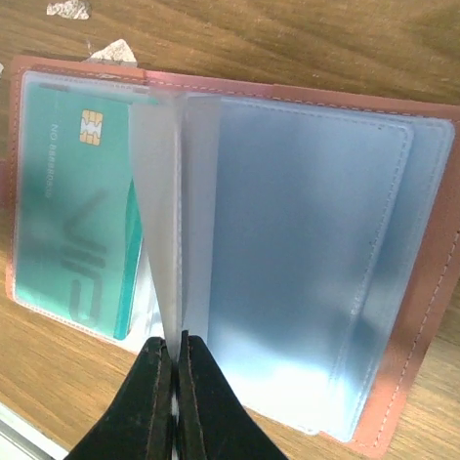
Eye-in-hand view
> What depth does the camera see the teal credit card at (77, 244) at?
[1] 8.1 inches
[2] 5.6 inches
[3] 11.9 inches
[2] 5.6 inches
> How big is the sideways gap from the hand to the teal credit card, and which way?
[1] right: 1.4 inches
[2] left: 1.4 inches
[2] left: 1.4 inches
